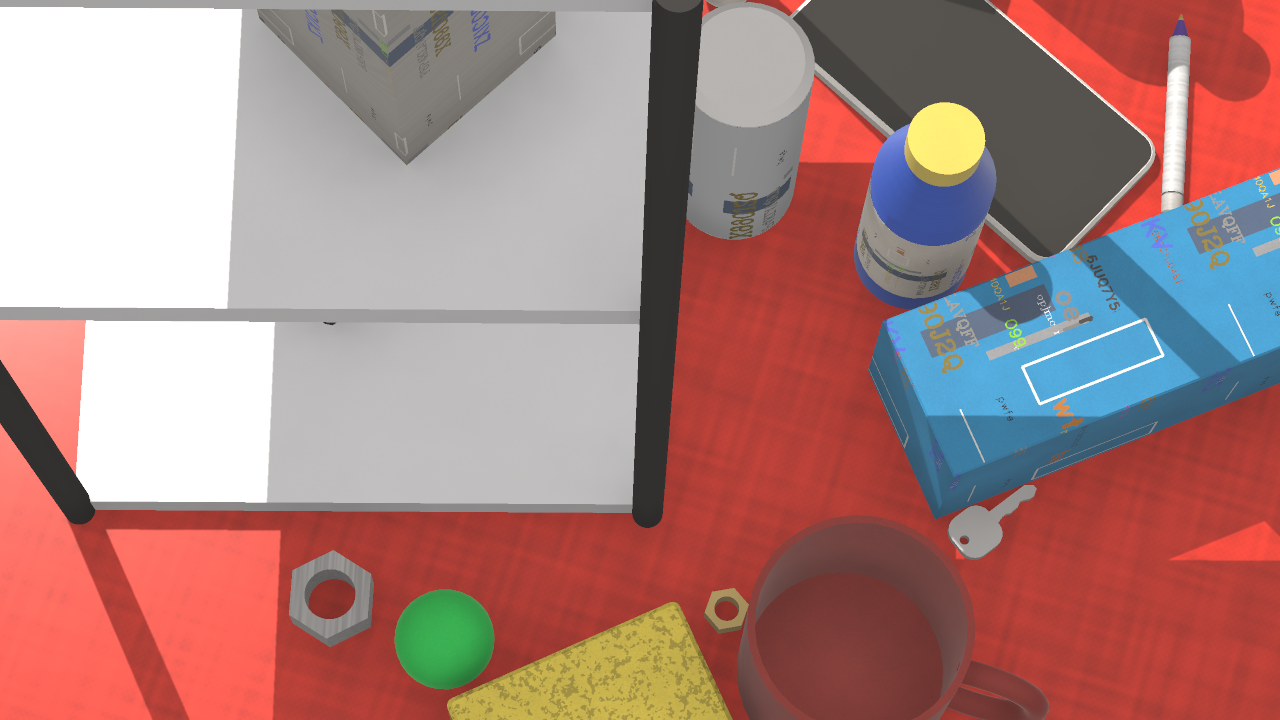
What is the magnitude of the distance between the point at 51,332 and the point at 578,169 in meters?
0.35

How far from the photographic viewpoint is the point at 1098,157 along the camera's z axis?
1237 mm

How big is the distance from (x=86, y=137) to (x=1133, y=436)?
0.47m

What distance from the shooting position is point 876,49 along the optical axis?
125.1 cm

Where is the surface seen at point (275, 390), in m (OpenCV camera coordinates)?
(-0.152, 0.013, 1.194)

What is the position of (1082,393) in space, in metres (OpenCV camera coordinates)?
(0.176, 0.013, 1.141)

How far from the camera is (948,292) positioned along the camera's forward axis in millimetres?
1216

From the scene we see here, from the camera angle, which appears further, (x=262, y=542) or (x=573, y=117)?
(x=262, y=542)

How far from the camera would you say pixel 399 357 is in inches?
47.20

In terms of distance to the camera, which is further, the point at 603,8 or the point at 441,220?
the point at 441,220

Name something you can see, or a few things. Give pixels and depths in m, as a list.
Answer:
- mug (868,632): 1.176 m
- key (984,525): 1.190 m

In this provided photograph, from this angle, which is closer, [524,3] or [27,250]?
[524,3]

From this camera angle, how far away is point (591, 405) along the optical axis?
3.916 feet

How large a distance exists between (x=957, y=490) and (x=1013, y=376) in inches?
2.07

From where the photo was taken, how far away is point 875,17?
49.42 inches

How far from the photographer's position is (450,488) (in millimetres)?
1182

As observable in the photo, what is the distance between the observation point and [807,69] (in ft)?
3.65

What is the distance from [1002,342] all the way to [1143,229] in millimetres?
77
